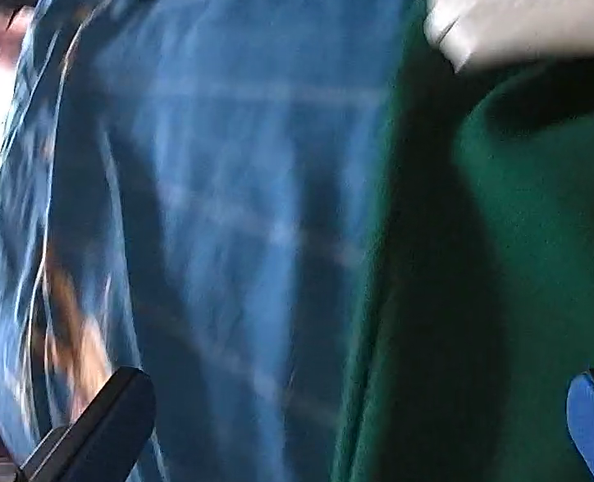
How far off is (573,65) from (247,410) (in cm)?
20.0

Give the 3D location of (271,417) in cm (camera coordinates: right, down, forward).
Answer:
(-1.3, 8.1, 22.0)

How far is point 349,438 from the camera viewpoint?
0.579 feet

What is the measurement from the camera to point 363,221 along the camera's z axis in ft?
0.669

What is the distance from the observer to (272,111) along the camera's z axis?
247 mm

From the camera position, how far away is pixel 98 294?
331mm

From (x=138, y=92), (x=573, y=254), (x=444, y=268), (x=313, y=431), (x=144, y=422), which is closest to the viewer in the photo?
(x=144, y=422)

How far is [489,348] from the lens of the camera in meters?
0.148

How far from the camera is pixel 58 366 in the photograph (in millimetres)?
355

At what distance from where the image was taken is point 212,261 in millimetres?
259

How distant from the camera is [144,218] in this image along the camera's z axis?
0.304 metres

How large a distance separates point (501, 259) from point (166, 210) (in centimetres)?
20.4

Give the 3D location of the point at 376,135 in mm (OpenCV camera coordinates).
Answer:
(33, -44, 205)

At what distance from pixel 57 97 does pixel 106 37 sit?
0.235 feet

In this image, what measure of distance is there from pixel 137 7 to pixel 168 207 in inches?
7.55

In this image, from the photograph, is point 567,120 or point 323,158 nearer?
point 567,120

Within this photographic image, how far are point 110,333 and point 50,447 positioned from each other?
0.248 m

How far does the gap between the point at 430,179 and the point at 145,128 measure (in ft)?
0.733

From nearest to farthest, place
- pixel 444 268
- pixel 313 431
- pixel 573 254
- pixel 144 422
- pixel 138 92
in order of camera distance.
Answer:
pixel 144 422 < pixel 573 254 < pixel 444 268 < pixel 313 431 < pixel 138 92

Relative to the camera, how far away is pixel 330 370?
8.04 inches

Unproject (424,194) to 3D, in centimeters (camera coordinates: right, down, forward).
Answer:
(4.4, -1.6, 16.9)

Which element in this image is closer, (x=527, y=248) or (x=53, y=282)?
(x=527, y=248)

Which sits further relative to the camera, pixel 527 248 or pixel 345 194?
pixel 345 194
